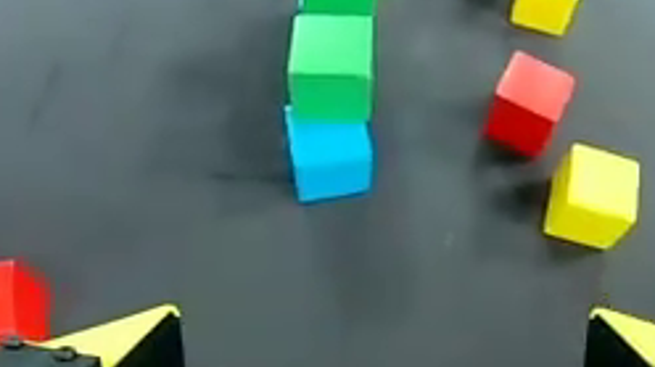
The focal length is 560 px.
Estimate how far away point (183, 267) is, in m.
0.210
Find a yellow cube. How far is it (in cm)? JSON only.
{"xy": [595, 188], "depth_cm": 21.1}
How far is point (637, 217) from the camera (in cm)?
23.7
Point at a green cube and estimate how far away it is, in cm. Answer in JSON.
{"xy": [331, 62], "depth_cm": 20.1}
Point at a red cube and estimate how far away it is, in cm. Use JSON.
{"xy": [534, 91], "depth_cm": 23.8}
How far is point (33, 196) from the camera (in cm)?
22.0
